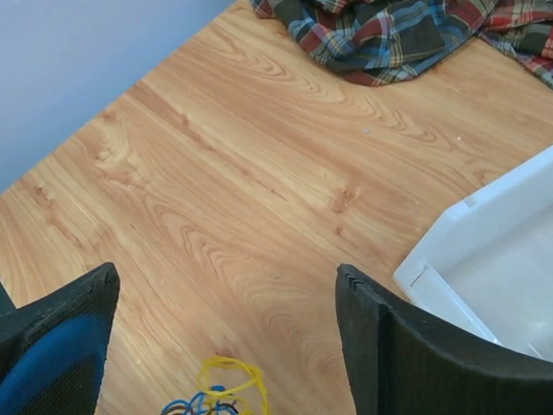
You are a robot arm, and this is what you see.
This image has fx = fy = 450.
The plaid cloth @ (x=378, y=21) is the target. Which way does the white bin @ (x=551, y=263) have to move in the image to reach it, right or left?
left

To reach the plaid cloth @ (x=378, y=21), which vertical direction in the picture must the white bin @ (x=551, y=263) travel?
up

Will moving the gripper forward by 2 inches overshoot the white bin @ (x=551, y=263) at the fingertips? Write 1 for yes and 0 for no.
0

